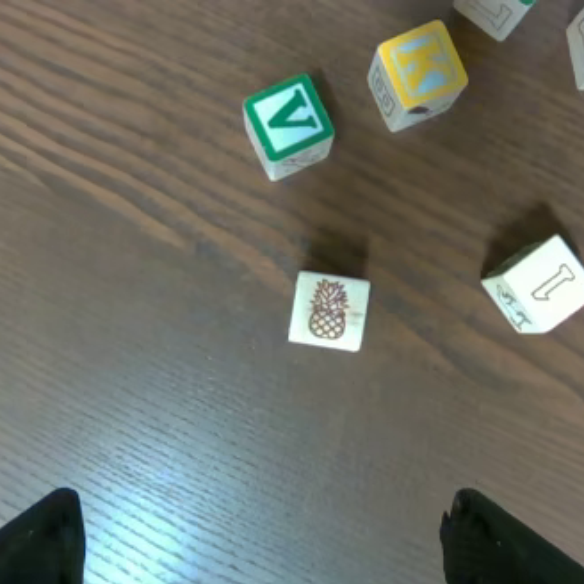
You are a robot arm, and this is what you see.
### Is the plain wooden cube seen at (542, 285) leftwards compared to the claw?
No.

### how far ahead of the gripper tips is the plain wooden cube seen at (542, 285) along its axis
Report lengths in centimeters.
About 14.9 centimeters.

